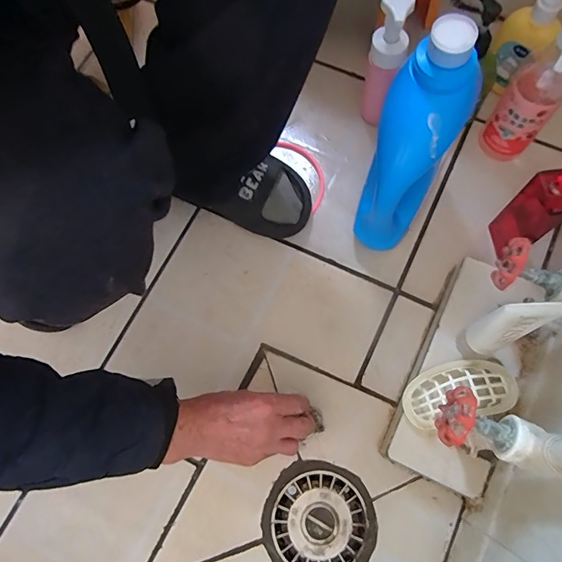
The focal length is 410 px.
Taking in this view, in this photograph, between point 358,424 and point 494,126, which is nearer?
point 358,424

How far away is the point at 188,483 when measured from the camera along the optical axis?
19.39 inches

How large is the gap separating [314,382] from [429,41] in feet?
1.258

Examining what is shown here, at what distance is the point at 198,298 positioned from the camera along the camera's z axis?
553 millimetres

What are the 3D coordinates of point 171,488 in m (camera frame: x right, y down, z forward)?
(-0.129, 0.248, 0.494)

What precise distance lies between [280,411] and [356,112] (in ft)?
1.505

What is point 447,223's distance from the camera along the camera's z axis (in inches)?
22.29

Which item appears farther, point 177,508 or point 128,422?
point 177,508

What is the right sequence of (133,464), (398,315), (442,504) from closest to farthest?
(133,464) → (442,504) → (398,315)

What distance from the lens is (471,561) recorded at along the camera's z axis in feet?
1.274

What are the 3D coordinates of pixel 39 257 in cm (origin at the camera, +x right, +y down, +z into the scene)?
(-11.9, -1.1, 21.5)

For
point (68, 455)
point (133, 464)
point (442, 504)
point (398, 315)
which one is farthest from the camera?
point (398, 315)

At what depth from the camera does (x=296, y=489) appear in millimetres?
487

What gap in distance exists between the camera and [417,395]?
45.6 cm

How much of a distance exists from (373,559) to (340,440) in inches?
5.19

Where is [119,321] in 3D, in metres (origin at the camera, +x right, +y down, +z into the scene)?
(-0.210, 0.054, 0.558)

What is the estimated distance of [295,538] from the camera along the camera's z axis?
0.469 m

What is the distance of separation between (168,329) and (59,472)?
22.6 centimetres

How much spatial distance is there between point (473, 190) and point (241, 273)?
349 millimetres

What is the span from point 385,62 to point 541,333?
37.7 centimetres

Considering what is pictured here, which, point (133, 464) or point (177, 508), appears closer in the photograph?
point (133, 464)

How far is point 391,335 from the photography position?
1.732ft

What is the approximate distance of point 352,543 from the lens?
466mm
